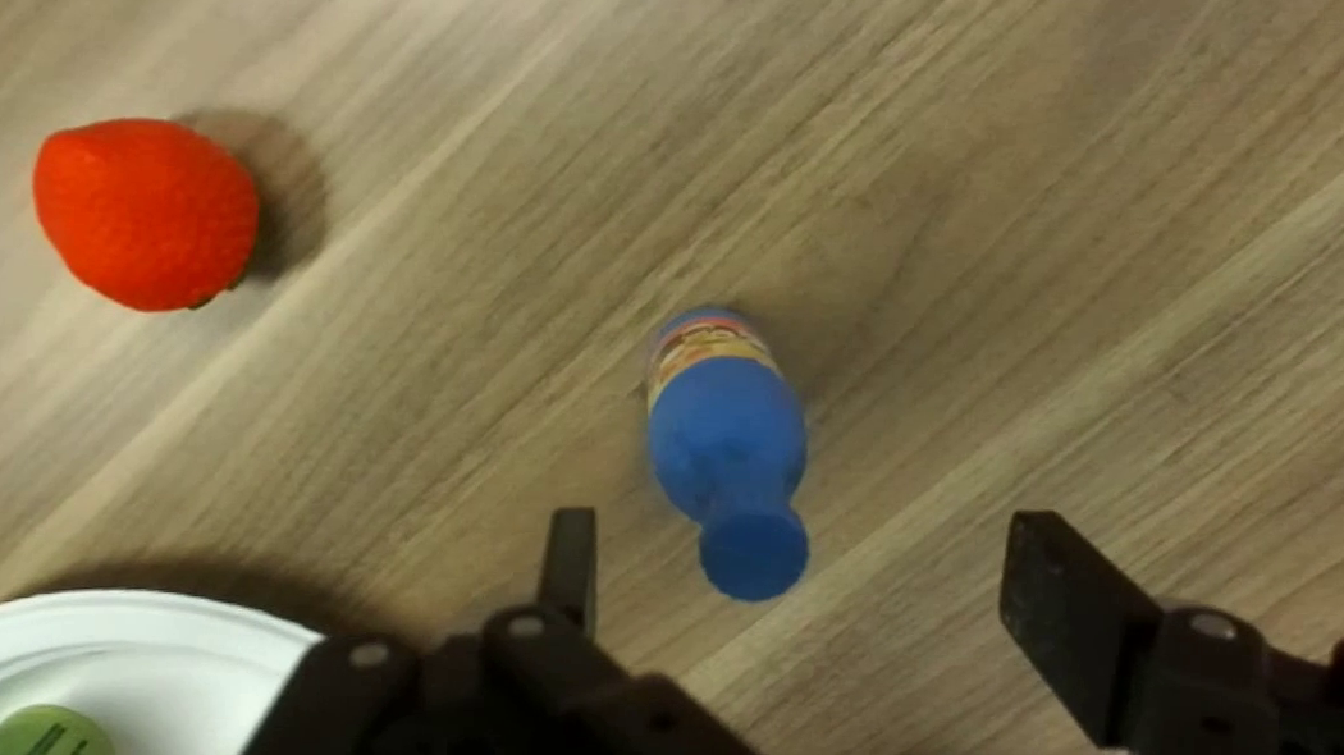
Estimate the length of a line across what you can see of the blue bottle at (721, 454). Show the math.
Physical span ≈ 3.1 cm
Opposite edges: (648, 456), (807, 452)
Apparent span = √((807 - 648)² + (456 - 452)²) = 159 px
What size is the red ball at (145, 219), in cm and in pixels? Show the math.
Physical span ≈ 4.2 cm
Opposite edges: (145, 119), (145, 311)
Apparent span = 311 - 119 = 192 px
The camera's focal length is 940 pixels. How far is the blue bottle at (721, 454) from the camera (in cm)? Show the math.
Depth = focal length × physical span / apparent span = 940 × 3.1 / 159 = 18.3 cm
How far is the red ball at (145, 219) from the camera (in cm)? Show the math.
Depth = focal length × physical span / apparent span = 940 × 4.2 / 192 = 20.6 cm
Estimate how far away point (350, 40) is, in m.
0.224
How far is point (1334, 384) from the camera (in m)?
0.250
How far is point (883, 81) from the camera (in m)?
0.226
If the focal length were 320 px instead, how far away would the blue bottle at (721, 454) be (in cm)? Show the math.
Depth = focal length × physical span / apparent span = 320 × 3.1 / 159 = 6.2 cm
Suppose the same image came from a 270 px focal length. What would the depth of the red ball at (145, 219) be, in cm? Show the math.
Depth = focal length × physical span / apparent span = 270 × 4.2 / 192 = 5.9 cm
